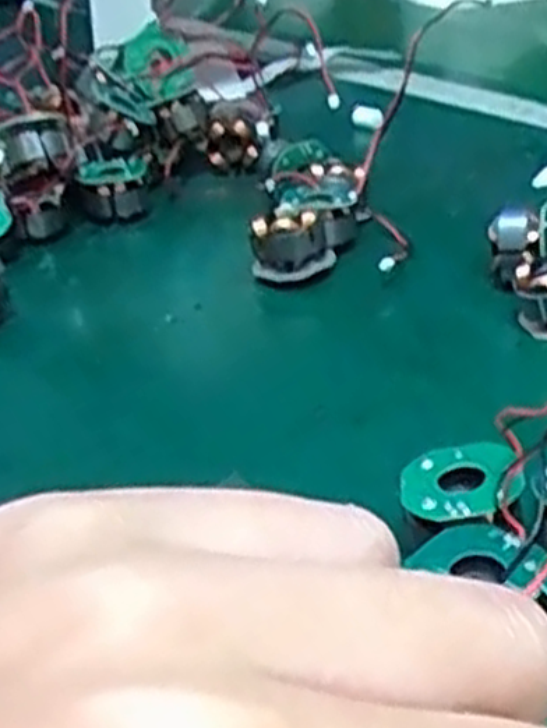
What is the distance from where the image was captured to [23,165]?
0.462 m

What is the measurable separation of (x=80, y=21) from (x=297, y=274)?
27.7 centimetres

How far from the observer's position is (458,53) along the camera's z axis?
2.757 feet

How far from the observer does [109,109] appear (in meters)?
0.491

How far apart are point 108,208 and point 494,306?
0.190 meters

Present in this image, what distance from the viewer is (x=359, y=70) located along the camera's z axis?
652 millimetres

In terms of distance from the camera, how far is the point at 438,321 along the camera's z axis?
0.383 m

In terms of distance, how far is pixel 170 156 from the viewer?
1.734ft

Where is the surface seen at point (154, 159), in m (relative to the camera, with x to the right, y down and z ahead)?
(-0.055, -0.095, 0.521)

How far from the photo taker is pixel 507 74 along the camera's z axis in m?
0.866

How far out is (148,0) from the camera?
604 mm

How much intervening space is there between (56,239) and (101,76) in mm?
84

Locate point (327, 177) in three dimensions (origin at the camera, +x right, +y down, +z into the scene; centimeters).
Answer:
(2.4, -7.7, 45.4)

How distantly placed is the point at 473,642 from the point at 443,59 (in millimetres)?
794

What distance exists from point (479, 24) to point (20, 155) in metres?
0.484

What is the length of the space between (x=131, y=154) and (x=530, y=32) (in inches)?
18.10

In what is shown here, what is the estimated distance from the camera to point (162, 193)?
513 mm

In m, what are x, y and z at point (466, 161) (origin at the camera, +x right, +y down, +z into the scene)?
(0.096, -0.099, 0.524)
